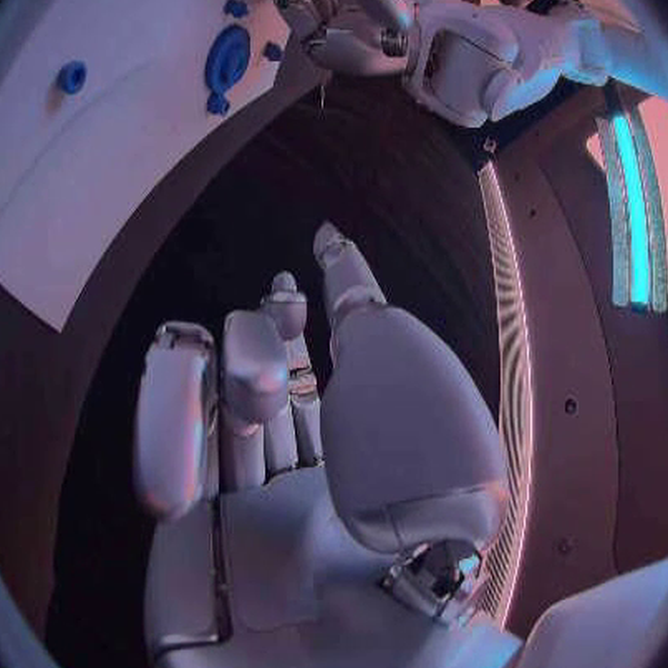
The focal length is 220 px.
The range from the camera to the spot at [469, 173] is 7 feet.
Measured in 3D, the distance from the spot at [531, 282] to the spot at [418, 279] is 4 feet.
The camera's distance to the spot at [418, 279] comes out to 4 feet.
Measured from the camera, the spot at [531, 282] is 4 feet away.
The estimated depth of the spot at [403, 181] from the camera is 4 feet.
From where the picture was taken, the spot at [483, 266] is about 5 feet away.
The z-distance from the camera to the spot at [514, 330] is 4 feet.
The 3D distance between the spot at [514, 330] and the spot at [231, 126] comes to 6 feet.
